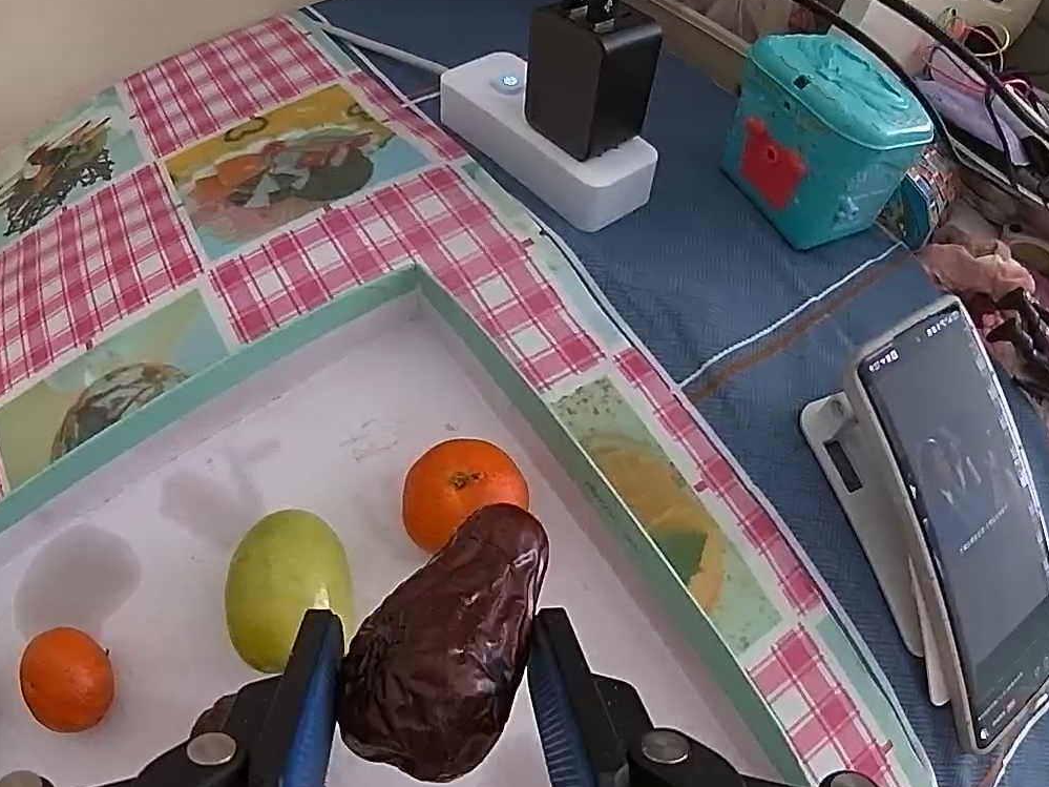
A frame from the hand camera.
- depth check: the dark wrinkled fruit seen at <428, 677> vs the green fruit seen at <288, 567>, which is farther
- The more distant is the green fruit.
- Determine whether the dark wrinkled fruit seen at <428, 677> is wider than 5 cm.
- Nope.
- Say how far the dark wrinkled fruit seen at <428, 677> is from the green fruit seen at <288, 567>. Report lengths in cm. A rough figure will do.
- 9 cm or so.
